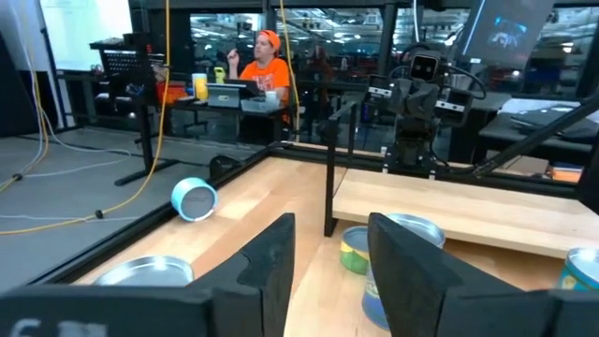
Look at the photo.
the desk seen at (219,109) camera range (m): 2.1
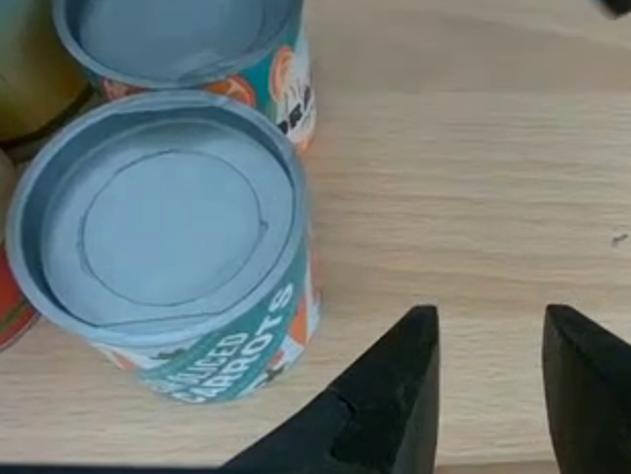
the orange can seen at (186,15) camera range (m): 0.2
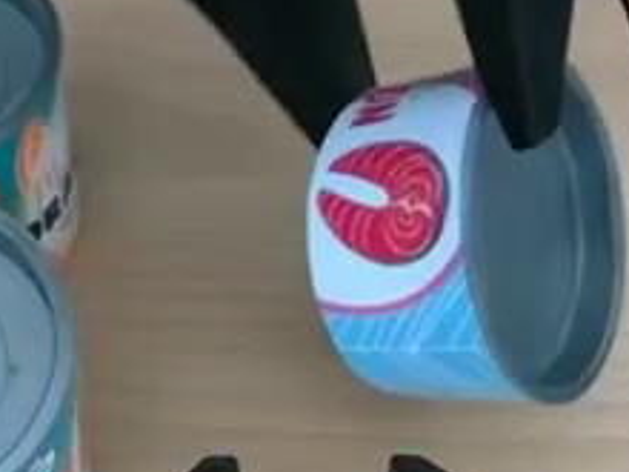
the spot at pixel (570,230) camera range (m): 0.2
